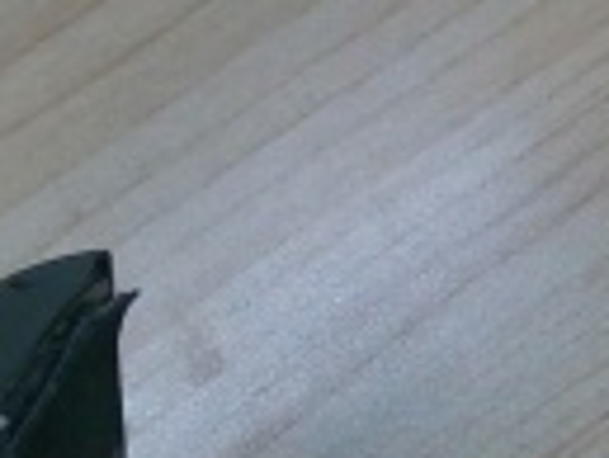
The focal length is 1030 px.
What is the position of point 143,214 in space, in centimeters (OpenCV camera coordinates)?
(-2.5, -0.2, 15.8)

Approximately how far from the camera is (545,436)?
0.469 feet

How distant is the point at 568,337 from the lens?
0.15 metres

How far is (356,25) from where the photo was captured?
16.6 centimetres

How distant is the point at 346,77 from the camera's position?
163mm

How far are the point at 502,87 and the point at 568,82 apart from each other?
10mm

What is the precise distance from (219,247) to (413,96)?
0.126ft

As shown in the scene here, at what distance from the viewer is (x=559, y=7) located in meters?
0.16

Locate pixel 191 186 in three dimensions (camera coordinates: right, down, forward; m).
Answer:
(-0.017, -0.006, 0.159)

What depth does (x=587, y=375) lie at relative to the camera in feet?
0.48

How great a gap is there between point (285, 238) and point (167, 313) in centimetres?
2.1

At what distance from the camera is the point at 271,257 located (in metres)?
0.15

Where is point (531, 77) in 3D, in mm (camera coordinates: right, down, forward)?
(35, -24, 161)

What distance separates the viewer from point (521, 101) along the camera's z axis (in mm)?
159

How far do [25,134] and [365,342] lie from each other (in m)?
0.06

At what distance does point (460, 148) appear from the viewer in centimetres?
15.8

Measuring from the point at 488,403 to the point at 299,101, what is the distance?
5.5cm

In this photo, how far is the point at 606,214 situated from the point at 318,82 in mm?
49
